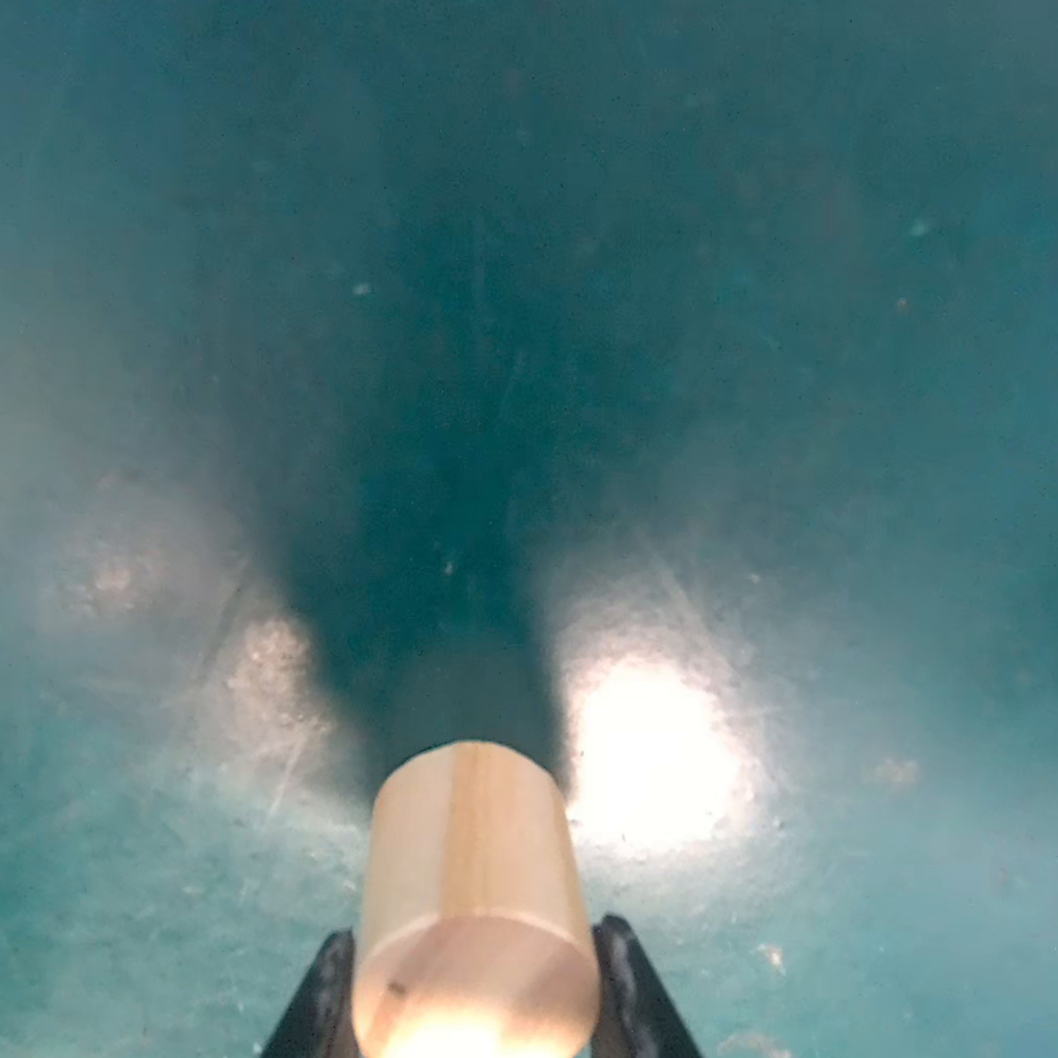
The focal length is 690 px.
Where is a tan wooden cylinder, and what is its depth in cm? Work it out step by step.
Position in the image: (480, 973)
Opposite edges: (363, 909), (589, 928)
Apparent size = sqrt((589 - 363)^2 + (928 - 909)^2) = 227 px
Actual size ≈ 2.8 cm
Depth = focal length * actual size / apparent size = 690 * 2.8 / 227 = 8.5 cm
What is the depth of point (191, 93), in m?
0.074
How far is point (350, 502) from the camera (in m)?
0.091
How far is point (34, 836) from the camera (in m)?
0.111
